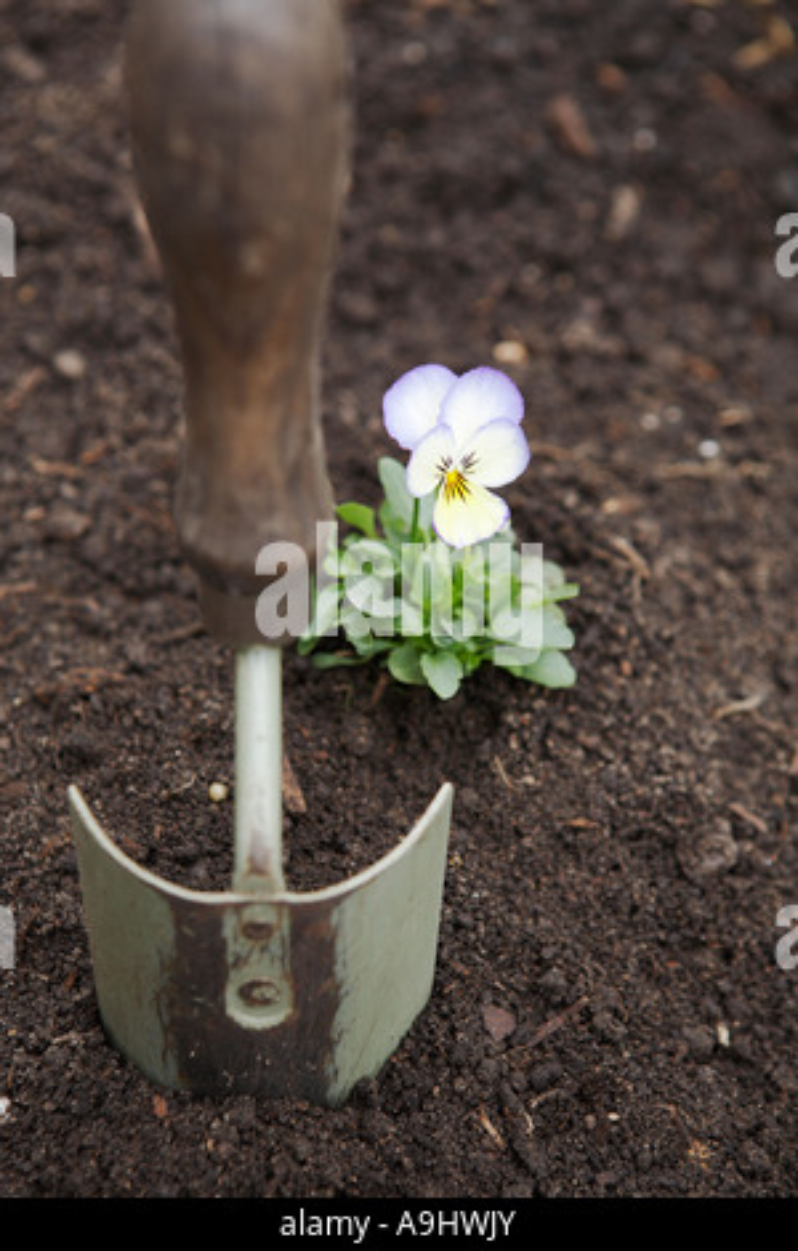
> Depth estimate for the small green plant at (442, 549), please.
58.5 cm
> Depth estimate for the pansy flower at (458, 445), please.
54.7 cm
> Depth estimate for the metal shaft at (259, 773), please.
49.8 cm
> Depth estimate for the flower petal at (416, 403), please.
55.1 cm
